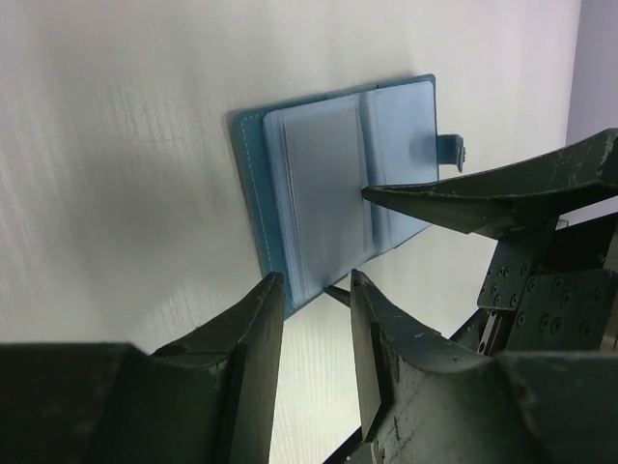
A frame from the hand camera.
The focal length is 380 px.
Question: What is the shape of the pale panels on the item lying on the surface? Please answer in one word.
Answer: Rectangular

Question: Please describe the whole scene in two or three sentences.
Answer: A blue item resembling a wallet or card holder, with pale rectangular panels and a small tab, lies on a plain, light-coloured surface. Dark, pointed gripper fingers extend into view from the bottom and the right, with some of them reaching over or beside the item. The surface is otherwise clear, and its edge is visible at the upper right.

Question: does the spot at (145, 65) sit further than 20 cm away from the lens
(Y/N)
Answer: N.

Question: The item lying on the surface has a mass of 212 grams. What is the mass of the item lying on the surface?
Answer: 212 grams

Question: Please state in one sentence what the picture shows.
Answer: The picture shows dark gripper fingers near a blue, wallet-like item on a light-coloured surface.

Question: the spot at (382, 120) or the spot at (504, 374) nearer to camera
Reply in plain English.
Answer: The spot at (504, 374) is nearer the lens.

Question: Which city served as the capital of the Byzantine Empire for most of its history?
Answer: Constantinople

